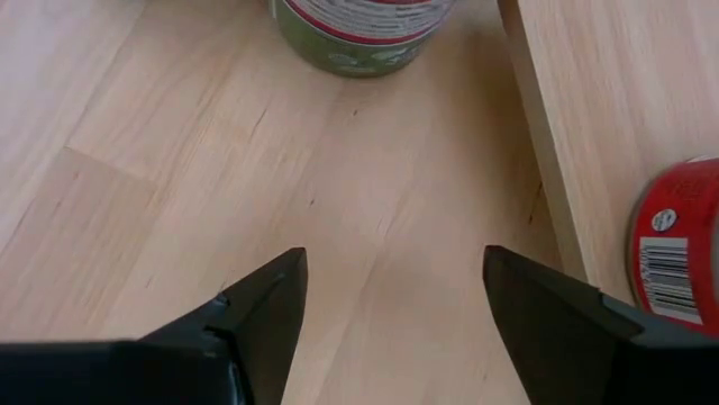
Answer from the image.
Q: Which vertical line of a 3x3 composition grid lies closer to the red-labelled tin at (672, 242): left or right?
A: right
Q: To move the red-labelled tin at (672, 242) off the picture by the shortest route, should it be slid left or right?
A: right
